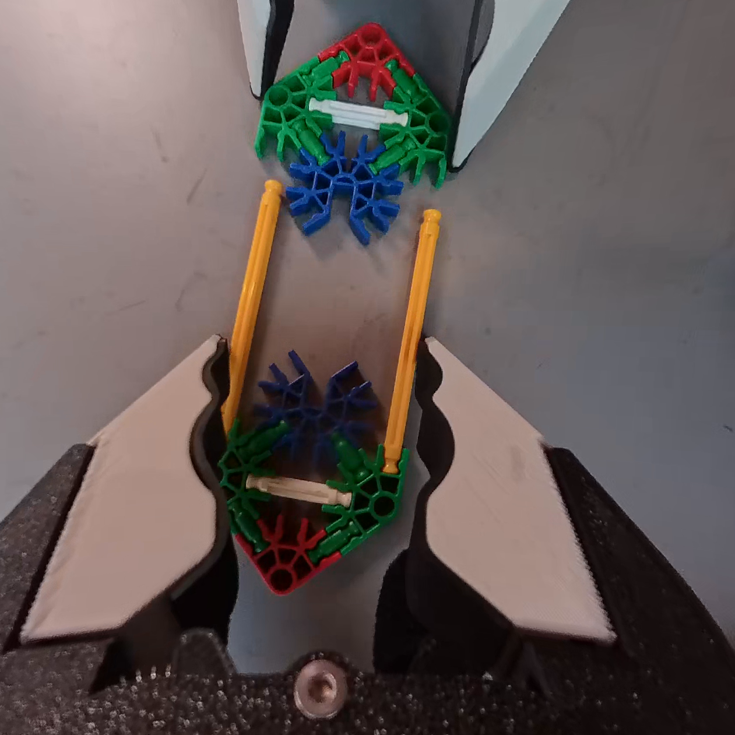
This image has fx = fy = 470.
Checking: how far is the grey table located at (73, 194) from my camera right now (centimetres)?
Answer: 15.4 cm
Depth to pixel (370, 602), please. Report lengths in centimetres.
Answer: 14.5 cm
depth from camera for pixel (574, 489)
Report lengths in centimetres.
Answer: 8.6 cm
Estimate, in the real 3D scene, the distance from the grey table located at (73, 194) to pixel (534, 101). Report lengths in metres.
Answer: 0.161 m
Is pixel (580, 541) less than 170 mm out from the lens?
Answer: yep
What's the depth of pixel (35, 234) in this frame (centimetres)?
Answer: 15.1 cm
